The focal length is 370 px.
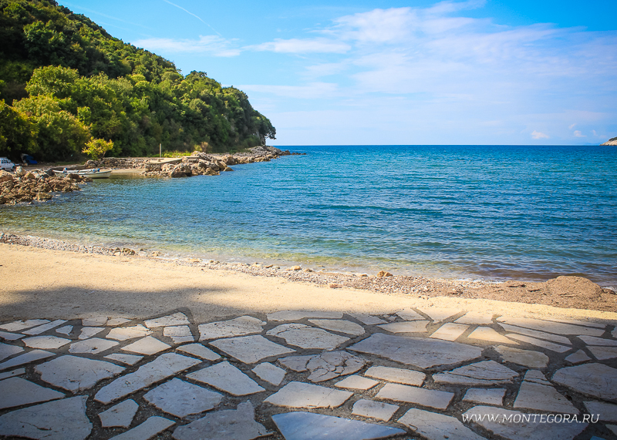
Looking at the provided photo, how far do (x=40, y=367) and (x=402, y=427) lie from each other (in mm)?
2767

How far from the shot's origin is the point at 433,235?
12.3m

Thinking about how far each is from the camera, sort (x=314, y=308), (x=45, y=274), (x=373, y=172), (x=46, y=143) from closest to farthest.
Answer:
1. (x=314, y=308)
2. (x=45, y=274)
3. (x=46, y=143)
4. (x=373, y=172)

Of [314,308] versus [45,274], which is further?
[45,274]

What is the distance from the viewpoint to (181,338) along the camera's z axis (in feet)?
11.7

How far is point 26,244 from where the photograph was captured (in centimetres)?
955

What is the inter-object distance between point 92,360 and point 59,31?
226ft

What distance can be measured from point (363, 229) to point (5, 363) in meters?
11.3

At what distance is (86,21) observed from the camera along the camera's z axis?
3041 inches

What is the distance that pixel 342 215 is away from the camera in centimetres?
1647

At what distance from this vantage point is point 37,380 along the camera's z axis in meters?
2.70

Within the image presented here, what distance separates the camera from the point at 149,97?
5888cm

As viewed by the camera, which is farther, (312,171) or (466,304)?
(312,171)

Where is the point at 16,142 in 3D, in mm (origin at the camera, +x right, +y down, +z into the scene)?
(-25121, -6703, 31594)

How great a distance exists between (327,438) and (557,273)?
8.40m

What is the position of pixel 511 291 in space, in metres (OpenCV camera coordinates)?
(3.71, 1.31, 6.71)

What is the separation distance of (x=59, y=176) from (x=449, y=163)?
54480 mm

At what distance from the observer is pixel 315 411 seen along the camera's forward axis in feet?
7.86

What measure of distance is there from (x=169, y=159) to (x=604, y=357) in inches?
1927

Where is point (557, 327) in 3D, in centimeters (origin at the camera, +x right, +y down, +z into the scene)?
(270, 117, 398)

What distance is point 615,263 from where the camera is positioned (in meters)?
9.25

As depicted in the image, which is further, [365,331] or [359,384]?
[365,331]

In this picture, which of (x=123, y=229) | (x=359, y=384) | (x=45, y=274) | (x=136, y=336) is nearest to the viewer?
(x=359, y=384)
